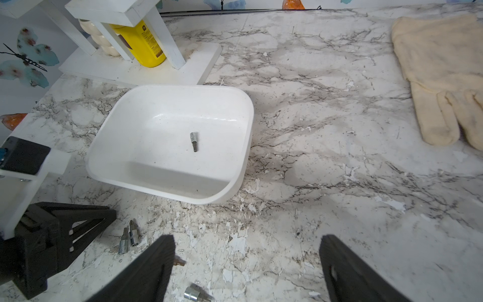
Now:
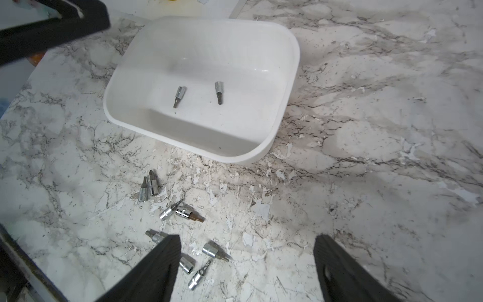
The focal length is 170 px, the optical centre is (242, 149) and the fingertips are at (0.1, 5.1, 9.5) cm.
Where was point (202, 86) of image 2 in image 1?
[179, 137]
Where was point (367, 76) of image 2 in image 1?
[311, 118]
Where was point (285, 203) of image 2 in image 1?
[258, 234]
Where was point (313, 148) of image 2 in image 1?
[277, 180]
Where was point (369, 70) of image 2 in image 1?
[312, 113]
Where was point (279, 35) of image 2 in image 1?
[237, 95]
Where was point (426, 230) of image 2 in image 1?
[374, 239]
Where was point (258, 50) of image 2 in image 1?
[223, 106]
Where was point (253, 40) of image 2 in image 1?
[219, 99]
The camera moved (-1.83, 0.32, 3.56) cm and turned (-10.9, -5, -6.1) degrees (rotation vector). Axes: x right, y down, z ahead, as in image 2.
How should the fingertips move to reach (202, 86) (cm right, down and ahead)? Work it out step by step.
Same point in image 1: (179, 137)
Lens distortion: small, but non-square pixels can throw off triangulation
Depth by eye ≈ 27.5 cm
Right of the camera ≈ -6.6 cm
Down from the camera ≈ -9.6 cm
From the fingertips = (right, down, depth) − fingertips = (-6.6, -9.6, 27.5) − (0.1, 5.1, 9.5) = (-6.7, -14.7, 18.0) cm
Is that point where the fingertips would close? no
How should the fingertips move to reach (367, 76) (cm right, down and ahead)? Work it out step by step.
Same point in image 1: (311, 118)
Lens distortion: small
Without the rotation = (311, 118) rotated by (10.9, 5, 6.1) degrees = (338, 90)
Parallax in x = 338 − 367 = -29 px
Pixels from centre = 338 − 242 = 96 px
Depth = (focal length × move right − pixels from centre × move ahead) / parallax = (170 × (-1.83) − 96 × 3.56) / (-29) = (-311.1 − 341.76) / (-29) = -652.86 / (-29) = 22.5 cm
Right of the camera ≈ 16.6 cm
Down from the camera ≈ -9.1 cm
From the fingertips = (right, down, depth) − fingertips = (16.6, -9.1, 22.5) − (0.1, 5.1, 9.5) = (16.5, -14.2, 13.0) cm
Is that point where the fingertips would close? no
